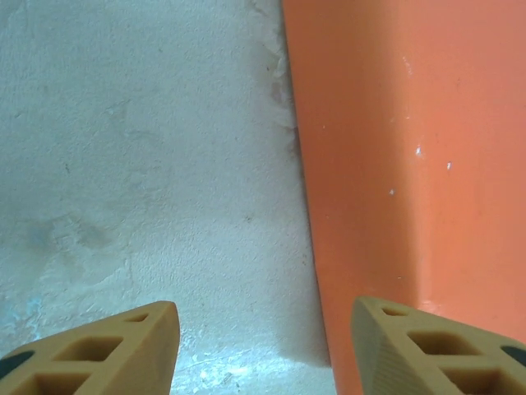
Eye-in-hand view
you're the gripper. is the orange paper @ 411,164 less than 5.2 centimetres from your fingertips? Yes or no?
No
